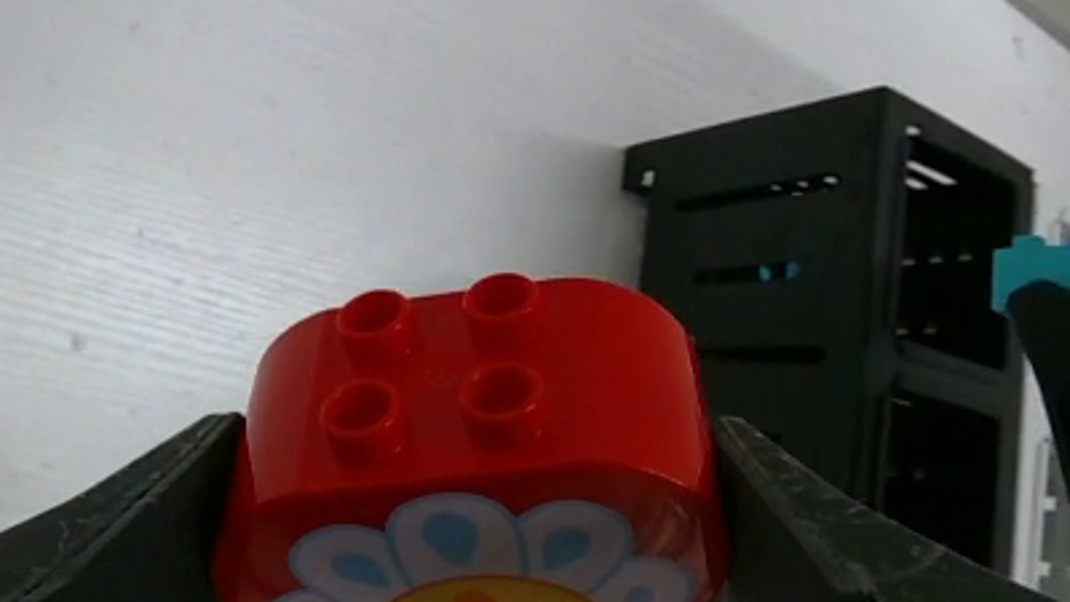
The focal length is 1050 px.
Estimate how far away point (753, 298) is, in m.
0.388
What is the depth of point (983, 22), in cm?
65.3
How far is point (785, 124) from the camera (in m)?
0.390
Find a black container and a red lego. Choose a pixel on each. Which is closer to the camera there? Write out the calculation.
Black container: at (819, 236), depth ≈ 36.8 cm
Red lego: at (477, 477), depth ≈ 11.2 cm
Depths: 11.2 < 36.8
Closer to the camera: red lego
